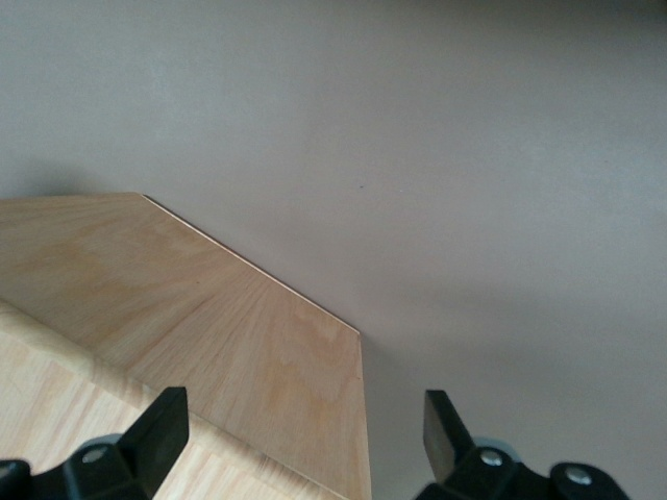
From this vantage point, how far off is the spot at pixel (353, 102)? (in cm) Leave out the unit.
46.8
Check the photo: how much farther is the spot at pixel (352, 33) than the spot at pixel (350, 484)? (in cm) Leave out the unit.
19.5
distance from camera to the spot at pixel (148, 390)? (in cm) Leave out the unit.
23.1
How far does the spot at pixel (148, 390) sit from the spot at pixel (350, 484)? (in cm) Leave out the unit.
13.4
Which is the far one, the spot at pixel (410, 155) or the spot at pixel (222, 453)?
spot at pixel (410, 155)
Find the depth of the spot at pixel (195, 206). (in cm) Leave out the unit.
50.3
